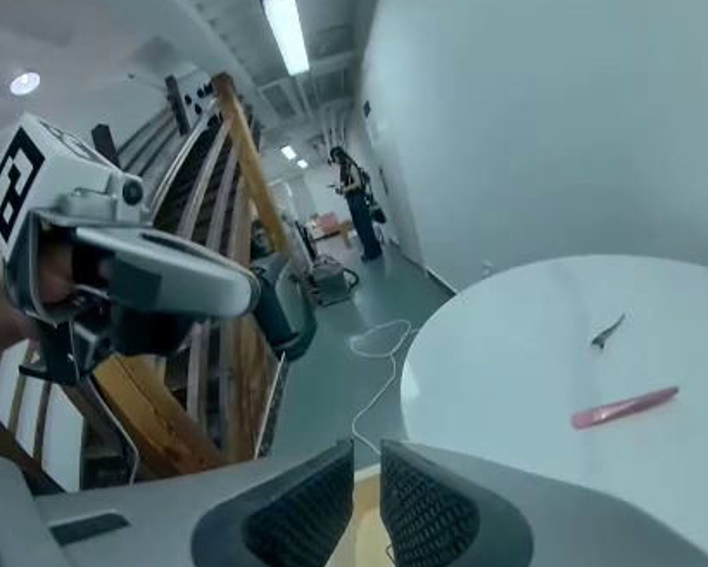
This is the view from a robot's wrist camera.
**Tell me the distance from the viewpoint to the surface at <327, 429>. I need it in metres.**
About 1.18 meters.

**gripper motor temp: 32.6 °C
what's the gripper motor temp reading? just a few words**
32.6 °C

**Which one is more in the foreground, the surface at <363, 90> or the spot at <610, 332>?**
The spot at <610, 332>, I think.

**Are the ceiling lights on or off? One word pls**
On

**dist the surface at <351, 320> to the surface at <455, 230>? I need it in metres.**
Around 1.11 meters, point to point.

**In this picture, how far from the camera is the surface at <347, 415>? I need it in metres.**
1.23 meters or so.

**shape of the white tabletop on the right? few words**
Round, with a curved edge

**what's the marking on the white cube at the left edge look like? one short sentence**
It's a black and white square pattern, like a fiducial tag.

